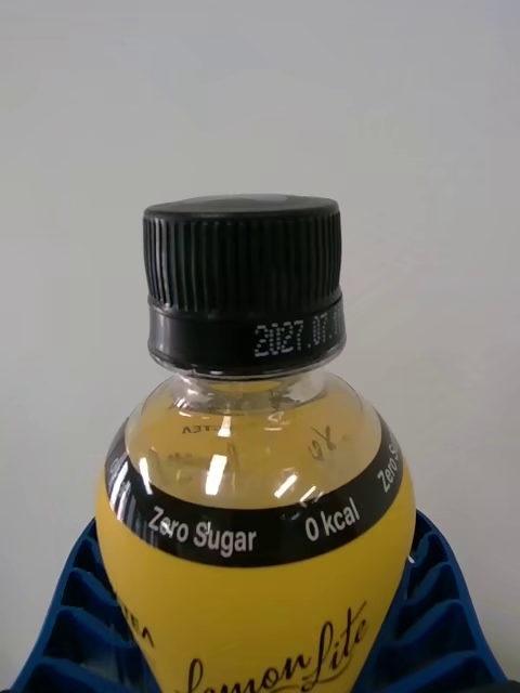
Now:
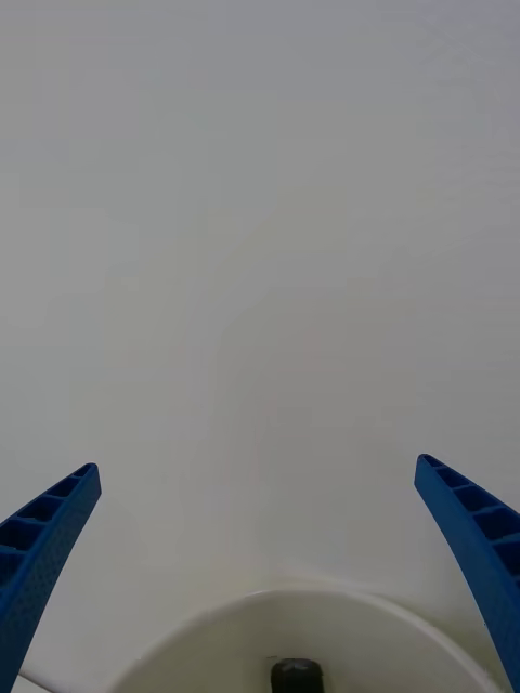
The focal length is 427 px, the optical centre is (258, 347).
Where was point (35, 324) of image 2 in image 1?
[73, 397]
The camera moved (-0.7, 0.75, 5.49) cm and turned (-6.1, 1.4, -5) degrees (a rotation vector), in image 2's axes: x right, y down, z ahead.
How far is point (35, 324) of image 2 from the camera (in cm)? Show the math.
Same point in image 1: (73, 397)
Lens distortion: small
With the camera's turn undone = (73, 397) rotated by (6.1, -1.4, 5) degrees = (60, 335)
Shift in x = 60 - 35 = 25 px
Pixels from centre = 60 - 258 = -198 px
Depth = (focal length · move right - pixels from centre · move ahead) / shift = (427 · (-0.7) - (-198) · 5.49) / 25 = (-298.9 - (-1087.02)) / 25 = 788.12 / 25 = 31.5 cm
